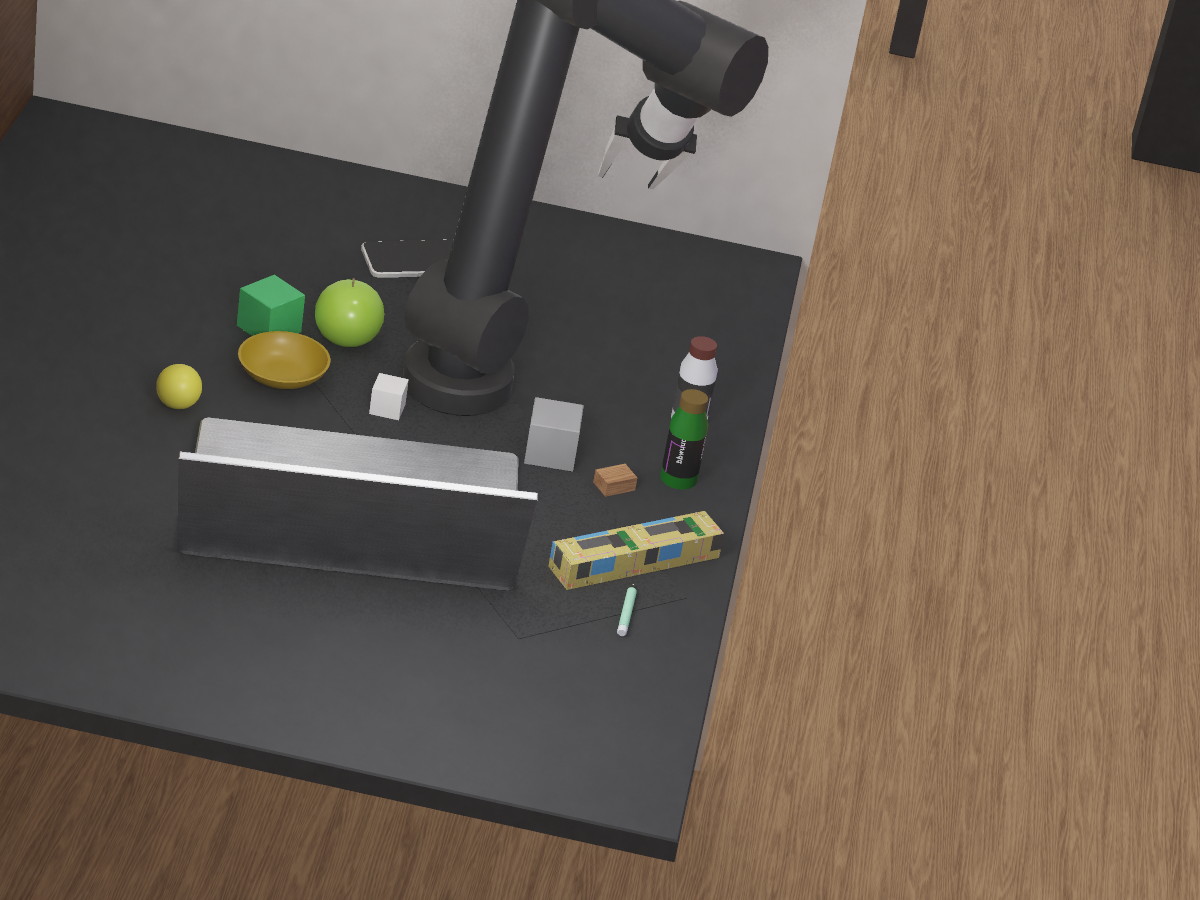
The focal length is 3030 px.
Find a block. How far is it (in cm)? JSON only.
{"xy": [388, 396], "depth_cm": 341.5}
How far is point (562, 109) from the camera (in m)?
3.802
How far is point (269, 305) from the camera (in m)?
3.488
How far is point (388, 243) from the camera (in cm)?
372.4
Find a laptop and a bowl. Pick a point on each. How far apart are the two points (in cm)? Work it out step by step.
Laptop: pixel (353, 504), depth ≈ 303.8 cm
Bowl: pixel (284, 359), depth ≈ 349.0 cm
Offset across the image ≈ 19.7 cm
Depth offset = 349.0 - 303.8 = 45.2 cm
Distance = √(offset across the image² + depth offset²) = √(19.7² + 45.2²) = 49.3 cm
